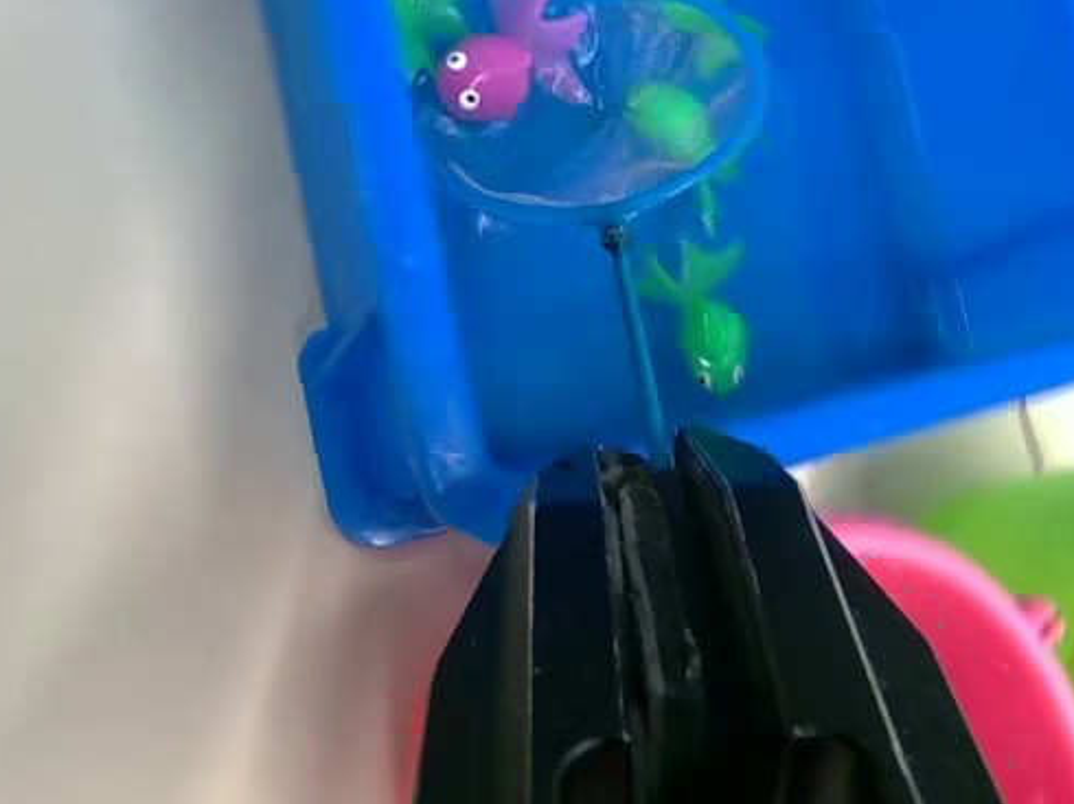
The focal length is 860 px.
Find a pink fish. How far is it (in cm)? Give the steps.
Location: (485, 77)
Endpoints: (437, 78), (531, 78)
Size in pixels = 531 - 437 = 94 px
Actual size ≈ 2.2 cm
Distance from the camera = focal length × actual size / size in pixels = 860 × 2.2 / 94 = 20.1 cm
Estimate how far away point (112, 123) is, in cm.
19.2
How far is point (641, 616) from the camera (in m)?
0.065
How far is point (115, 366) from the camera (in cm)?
18.4
